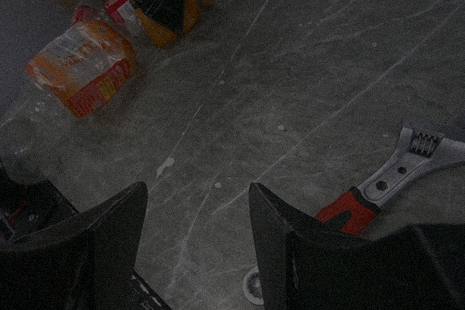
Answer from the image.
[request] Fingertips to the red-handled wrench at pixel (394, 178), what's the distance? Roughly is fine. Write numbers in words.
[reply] Eighteen centimetres.
